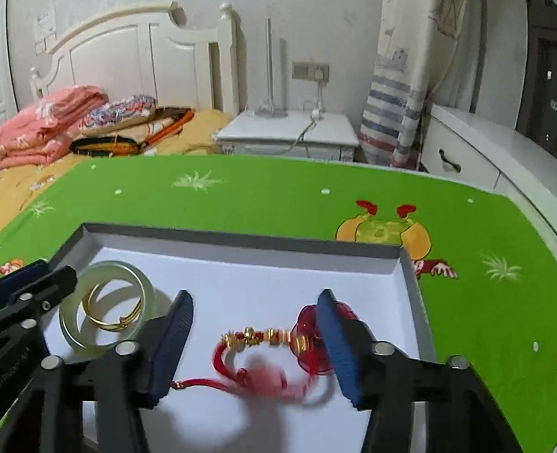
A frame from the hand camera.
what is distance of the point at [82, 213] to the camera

0.282 m.

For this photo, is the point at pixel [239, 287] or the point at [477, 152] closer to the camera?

The point at pixel [239, 287].

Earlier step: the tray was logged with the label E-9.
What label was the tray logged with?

E-9

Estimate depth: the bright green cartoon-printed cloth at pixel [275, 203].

0.298 m.

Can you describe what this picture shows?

A black gripper reaches over a shallow tray holding a red and gold beaded piece and a pale ring-shaped object, set on a printed cloth in a bedroom.

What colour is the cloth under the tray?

The cloth is mostly bright green.

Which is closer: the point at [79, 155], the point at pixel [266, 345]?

The point at pixel [266, 345].

